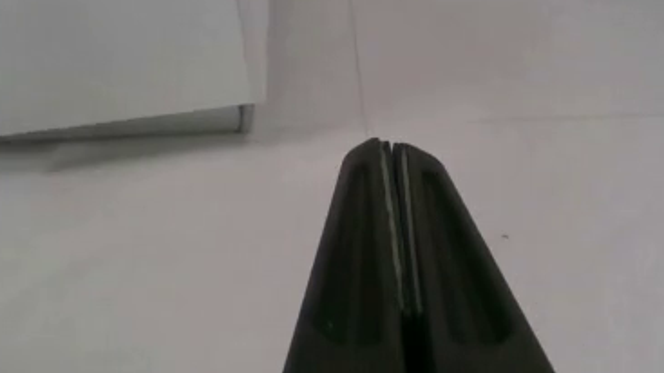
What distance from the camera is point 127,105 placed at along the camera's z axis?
2.955 feet

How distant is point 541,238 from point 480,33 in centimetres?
49.1

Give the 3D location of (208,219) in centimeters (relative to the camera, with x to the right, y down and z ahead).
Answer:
(-18.3, 5.1, 89.6)

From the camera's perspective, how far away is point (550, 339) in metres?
0.771

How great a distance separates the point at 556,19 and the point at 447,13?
0.733 feet

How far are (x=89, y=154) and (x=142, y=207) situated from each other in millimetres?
155

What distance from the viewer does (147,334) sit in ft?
2.563

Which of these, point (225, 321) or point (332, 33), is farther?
point (332, 33)

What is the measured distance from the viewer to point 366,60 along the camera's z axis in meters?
1.130

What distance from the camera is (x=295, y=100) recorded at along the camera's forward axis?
3.478 ft

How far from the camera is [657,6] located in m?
1.238

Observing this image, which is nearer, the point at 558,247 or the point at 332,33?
the point at 558,247

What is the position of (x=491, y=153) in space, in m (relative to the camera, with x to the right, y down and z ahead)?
(0.265, -0.054, 0.980)

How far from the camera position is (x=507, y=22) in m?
1.207

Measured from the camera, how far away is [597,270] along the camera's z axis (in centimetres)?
83.8

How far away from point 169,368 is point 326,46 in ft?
2.205

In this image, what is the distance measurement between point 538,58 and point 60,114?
84.8 centimetres

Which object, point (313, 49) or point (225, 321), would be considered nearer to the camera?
point (225, 321)

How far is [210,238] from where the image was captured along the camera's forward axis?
87.7cm

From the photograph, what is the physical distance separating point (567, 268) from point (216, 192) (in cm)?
53.3

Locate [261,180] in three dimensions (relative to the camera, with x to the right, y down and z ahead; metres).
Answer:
(-0.110, -0.009, 0.944)
